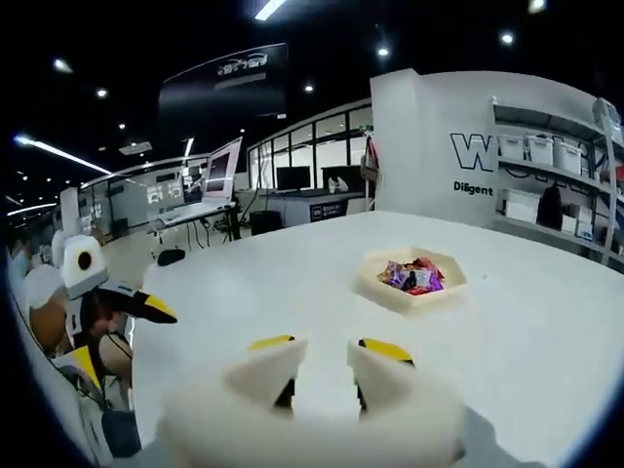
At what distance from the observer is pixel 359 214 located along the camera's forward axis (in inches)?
41.52

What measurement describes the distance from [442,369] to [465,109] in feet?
9.33

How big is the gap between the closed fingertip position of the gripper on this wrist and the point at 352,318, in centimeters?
16.3

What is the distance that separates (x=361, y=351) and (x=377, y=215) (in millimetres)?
992

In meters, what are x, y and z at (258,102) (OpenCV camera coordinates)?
(-0.228, -0.504, 0.566)

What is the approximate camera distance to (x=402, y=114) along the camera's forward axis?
2.08m

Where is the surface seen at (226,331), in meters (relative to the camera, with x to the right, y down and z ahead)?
(-0.137, 0.120, 0.250)

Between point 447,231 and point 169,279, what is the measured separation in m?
0.93

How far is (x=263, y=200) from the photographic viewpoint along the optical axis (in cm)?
279.4

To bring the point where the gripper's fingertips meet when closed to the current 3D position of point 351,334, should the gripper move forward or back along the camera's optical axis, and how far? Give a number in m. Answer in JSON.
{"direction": "forward", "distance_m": 0.118}

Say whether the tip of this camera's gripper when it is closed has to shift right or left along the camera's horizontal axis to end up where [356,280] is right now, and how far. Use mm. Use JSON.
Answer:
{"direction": "right", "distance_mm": 52}

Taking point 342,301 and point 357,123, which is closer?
point 342,301

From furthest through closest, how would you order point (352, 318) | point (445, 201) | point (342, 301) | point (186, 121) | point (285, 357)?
point (445, 201) > point (186, 121) > point (342, 301) > point (352, 318) > point (285, 357)

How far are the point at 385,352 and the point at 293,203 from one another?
2.38 m

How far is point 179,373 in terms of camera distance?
0.531 ft

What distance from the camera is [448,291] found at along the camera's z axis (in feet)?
0.91

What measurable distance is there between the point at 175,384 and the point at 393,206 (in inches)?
107.93

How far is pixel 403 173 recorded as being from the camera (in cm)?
234.7

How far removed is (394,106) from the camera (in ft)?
6.92

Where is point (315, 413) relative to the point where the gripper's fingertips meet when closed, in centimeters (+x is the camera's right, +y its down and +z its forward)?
(-1.9, 9.6, 1.3)

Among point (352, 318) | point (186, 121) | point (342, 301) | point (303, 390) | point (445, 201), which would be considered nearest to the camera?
point (303, 390)

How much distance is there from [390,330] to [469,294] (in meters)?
0.18

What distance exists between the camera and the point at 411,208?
94.32 inches

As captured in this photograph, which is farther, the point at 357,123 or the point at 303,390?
the point at 357,123

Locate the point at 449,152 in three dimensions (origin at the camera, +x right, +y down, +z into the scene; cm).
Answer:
(156.3, -116.2, 200.2)

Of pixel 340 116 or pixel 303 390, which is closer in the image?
pixel 303 390

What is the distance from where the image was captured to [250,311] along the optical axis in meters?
0.30
